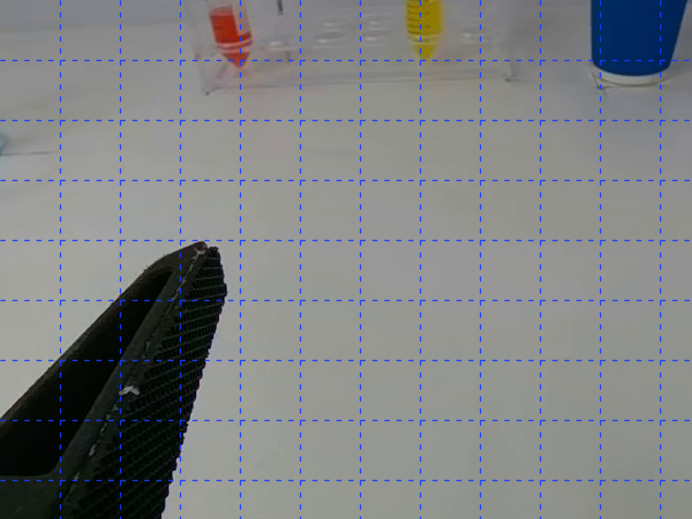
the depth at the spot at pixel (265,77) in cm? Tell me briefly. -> The depth is 56.2 centimeters.
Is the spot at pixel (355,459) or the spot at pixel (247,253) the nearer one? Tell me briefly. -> It's the spot at pixel (355,459).
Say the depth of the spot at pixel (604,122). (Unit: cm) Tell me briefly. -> I'd estimate 45.7 centimeters.
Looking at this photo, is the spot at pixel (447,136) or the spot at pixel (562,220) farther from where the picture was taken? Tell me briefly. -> The spot at pixel (447,136), it's more distant.
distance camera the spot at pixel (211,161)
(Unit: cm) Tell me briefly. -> It's 46.6 centimeters away.
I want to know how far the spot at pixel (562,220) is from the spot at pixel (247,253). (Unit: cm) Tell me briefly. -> It's about 16.6 centimeters.
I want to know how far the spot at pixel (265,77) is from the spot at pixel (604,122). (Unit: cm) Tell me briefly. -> The distance is about 25.8 centimeters.
